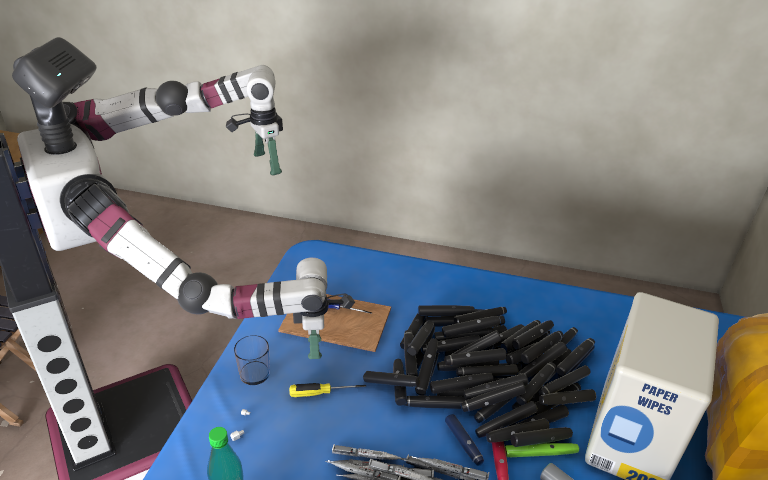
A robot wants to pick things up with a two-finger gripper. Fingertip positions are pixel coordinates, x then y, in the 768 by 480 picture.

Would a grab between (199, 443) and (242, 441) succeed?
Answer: Yes

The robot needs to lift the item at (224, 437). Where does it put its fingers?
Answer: [[205, 449], [234, 441]]

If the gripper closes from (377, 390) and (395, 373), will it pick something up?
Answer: Yes

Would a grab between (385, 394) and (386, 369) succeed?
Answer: Yes

